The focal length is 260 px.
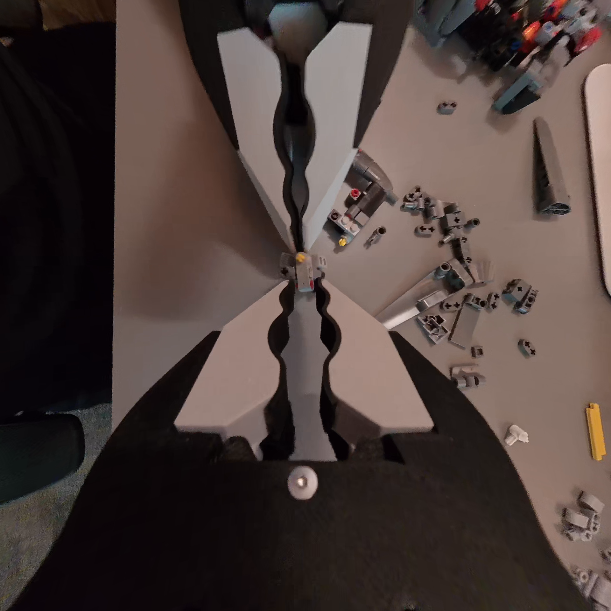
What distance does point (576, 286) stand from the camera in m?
0.22

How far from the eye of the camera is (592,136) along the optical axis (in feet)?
0.74

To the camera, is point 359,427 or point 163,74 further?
point 163,74

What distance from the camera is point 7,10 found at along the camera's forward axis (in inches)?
12.25

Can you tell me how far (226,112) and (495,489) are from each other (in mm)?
163

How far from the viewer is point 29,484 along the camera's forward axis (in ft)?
0.86

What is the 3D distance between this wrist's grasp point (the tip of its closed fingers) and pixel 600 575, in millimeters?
324

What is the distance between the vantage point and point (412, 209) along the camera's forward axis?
0.20m

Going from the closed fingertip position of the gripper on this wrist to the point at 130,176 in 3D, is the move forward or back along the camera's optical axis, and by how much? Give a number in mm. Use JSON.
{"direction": "forward", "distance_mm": 20}

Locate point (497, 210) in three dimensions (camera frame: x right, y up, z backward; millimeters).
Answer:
(158, 78, -212)

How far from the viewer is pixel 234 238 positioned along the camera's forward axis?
179mm

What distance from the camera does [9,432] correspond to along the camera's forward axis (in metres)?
0.27

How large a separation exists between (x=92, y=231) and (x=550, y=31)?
0.38m

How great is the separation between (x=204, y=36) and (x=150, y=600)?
0.559 ft

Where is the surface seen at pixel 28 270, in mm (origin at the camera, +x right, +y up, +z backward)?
(-174, 22, -161)

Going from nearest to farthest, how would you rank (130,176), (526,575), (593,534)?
(526,575), (130,176), (593,534)

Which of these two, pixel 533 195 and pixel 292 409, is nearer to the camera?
pixel 292 409

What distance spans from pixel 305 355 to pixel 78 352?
0.651 ft

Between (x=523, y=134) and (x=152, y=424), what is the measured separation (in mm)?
326

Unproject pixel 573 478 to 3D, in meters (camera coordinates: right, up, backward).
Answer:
(0.212, -0.137, -0.203)

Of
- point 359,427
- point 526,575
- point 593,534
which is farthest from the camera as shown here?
point 593,534

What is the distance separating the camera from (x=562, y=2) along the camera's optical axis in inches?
7.90

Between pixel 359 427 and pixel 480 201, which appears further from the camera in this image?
pixel 480 201

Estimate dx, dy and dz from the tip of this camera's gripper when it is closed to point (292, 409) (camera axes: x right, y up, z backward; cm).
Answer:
(-1.0, -8.7, -2.4)

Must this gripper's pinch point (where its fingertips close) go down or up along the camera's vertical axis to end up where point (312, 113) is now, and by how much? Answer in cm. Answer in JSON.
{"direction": "up", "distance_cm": 7.3}

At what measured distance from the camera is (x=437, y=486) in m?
0.05

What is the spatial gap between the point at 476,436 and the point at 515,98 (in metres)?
0.27
